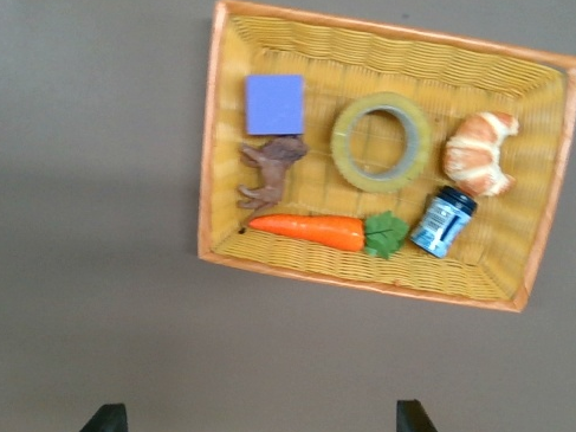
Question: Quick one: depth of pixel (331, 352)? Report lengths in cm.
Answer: 61.0 cm

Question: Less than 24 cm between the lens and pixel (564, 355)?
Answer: No

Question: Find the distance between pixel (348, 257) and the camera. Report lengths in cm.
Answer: 56.2 cm

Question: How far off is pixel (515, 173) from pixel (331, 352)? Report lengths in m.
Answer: 0.324 m

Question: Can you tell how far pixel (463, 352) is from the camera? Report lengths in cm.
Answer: 60.4 cm

